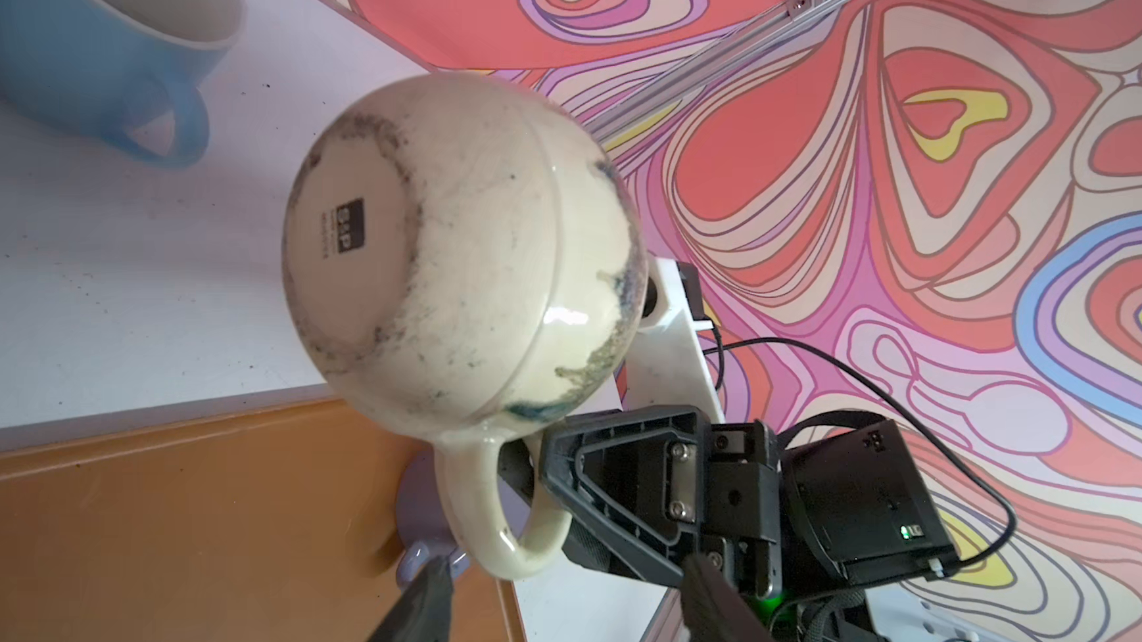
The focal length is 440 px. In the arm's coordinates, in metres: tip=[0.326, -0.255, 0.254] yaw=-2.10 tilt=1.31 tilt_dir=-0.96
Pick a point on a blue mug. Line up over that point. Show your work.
Blue mug: pixel (90, 48)
Spot straight below the gripper: (127, 624)
Offset right in the picture ~ -0.123 m
Offset up in the picture ~ 0.184 m
Picture right, in the arm's axes = (cos(yaw), sin(yaw)) = (cos(-2.10), sin(-2.10)) = (-0.505, -0.863)
Picture up, in the arm's axes = (-sin(yaw), cos(yaw)) = (0.863, -0.505)
Move = offset right * picture right + offset up * picture up = -0.123 * (-0.505, -0.863) + 0.184 * (0.863, -0.505) = (0.221, 0.013) m
Goal = tip + move = (0.326, -0.255) + (0.221, 0.013) = (0.547, -0.242) m
Distance to move = sqrt(0.221**2 + 0.013**2) = 0.221 m
Lined up to begin with (within 0.02 m)? 0.221 >= 0.02, so no
